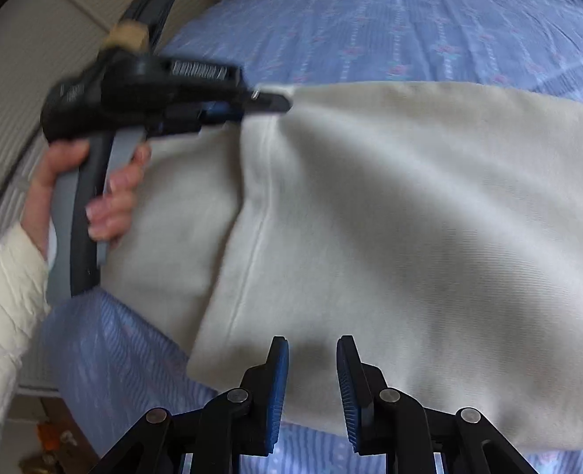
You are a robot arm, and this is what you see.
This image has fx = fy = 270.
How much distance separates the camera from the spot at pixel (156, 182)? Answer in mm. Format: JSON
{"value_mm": 282}

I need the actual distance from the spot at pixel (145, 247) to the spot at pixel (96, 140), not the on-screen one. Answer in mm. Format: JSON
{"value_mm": 151}

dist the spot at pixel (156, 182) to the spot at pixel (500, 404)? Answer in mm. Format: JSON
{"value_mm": 365}

